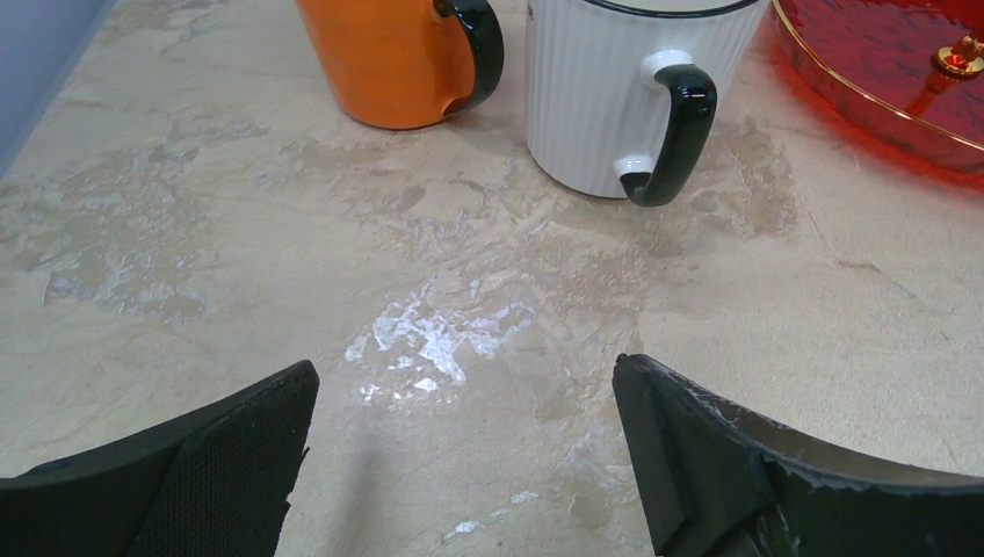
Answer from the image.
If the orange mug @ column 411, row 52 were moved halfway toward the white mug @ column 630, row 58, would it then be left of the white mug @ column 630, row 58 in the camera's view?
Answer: Yes.
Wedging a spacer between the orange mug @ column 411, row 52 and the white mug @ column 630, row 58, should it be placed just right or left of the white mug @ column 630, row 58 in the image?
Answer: Left.
